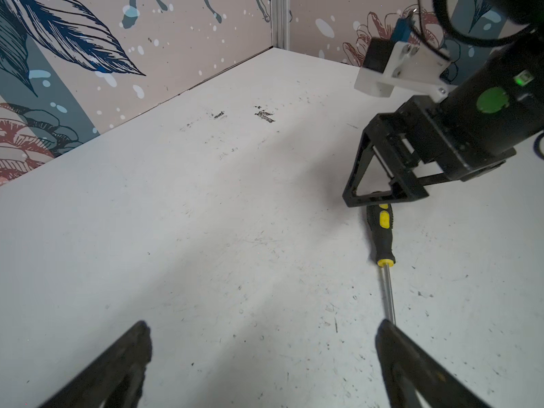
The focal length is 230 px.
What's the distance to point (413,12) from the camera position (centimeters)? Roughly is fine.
47 centimeters

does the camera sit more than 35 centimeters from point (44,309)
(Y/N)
N

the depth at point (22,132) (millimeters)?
369 millimeters

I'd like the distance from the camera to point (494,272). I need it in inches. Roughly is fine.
9 inches

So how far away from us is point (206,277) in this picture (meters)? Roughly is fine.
0.24 meters

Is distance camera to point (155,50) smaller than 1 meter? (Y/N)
Y

